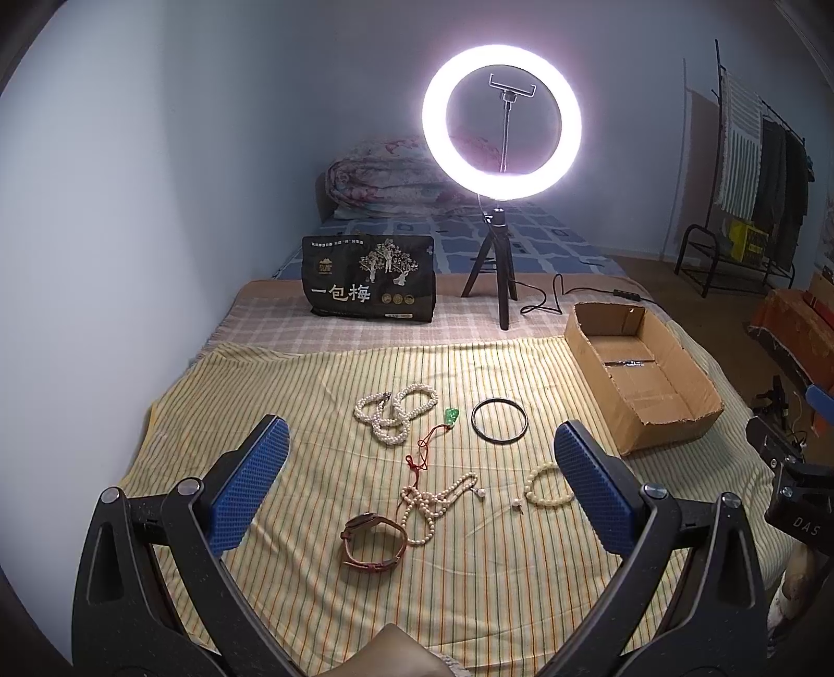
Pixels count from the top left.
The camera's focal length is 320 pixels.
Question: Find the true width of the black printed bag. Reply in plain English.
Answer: It's about 144 millimeters across.

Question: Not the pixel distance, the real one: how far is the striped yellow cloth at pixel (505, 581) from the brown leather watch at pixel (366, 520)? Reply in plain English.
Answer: The distance is about 141 millimeters.

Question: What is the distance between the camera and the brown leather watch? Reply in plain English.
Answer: About 252 millimeters.

